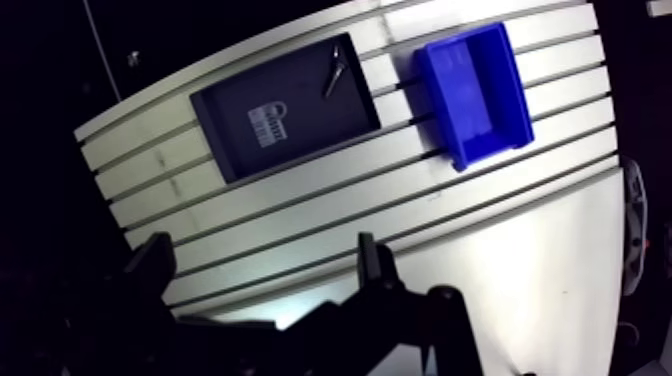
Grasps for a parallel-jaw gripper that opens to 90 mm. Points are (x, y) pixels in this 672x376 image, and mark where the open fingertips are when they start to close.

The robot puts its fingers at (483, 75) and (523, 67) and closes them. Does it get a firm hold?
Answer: Yes

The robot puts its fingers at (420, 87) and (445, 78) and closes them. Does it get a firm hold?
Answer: Yes

